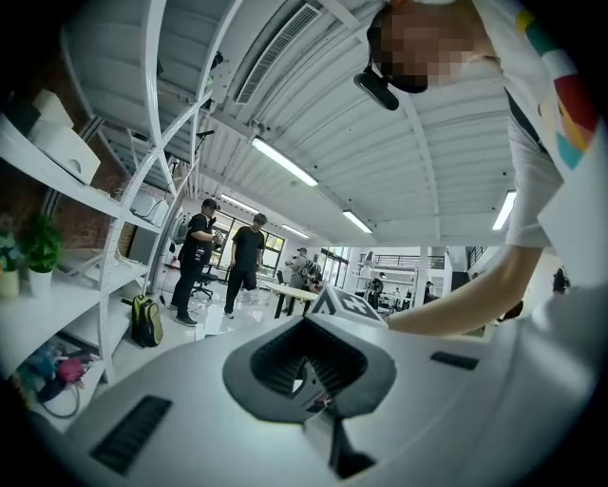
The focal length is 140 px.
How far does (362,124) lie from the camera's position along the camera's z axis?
1412 mm

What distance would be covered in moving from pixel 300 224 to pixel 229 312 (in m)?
3.40

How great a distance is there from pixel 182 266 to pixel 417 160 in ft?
11.34

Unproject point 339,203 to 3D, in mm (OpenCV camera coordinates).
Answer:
(814, -950, 3174)

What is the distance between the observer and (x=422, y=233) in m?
3.41

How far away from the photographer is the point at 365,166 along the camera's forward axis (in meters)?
2.08

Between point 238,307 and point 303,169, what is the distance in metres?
2.94

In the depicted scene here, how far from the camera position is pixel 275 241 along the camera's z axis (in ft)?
16.02

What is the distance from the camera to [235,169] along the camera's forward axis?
291.0cm

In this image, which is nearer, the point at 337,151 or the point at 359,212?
the point at 337,151

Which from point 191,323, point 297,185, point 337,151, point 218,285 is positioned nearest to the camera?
point 191,323

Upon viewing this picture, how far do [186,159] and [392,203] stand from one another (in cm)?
352.6

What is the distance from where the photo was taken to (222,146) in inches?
88.50

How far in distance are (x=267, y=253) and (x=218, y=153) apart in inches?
129.77

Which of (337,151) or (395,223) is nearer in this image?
(337,151)

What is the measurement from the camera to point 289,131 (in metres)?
1.79

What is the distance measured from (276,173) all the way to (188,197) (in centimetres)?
319.1

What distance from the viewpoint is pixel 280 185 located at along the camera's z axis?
3194mm

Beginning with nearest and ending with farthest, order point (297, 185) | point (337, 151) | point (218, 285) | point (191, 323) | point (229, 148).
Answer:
1. point (191, 323)
2. point (337, 151)
3. point (229, 148)
4. point (297, 185)
5. point (218, 285)

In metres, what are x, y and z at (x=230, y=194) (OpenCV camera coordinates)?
(-2.251, -1.526, 3.979)

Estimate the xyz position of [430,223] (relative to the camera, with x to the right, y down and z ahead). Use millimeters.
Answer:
(3087, -522, 2818)

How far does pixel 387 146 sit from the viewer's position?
1.60 metres
